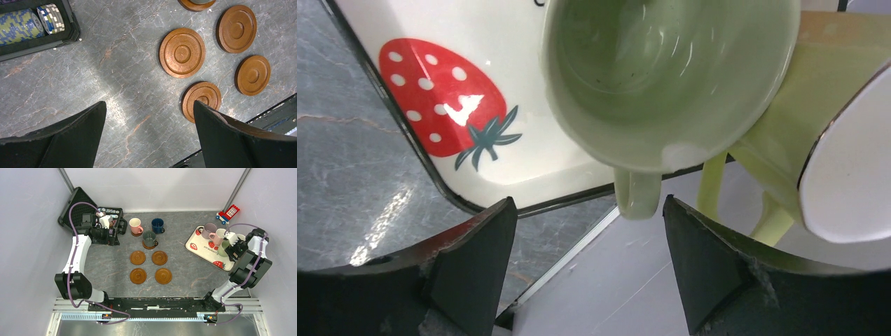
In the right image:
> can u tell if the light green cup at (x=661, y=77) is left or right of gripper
Right
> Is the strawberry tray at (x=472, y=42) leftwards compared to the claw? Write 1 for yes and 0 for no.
1
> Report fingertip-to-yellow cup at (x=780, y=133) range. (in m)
0.086 meters
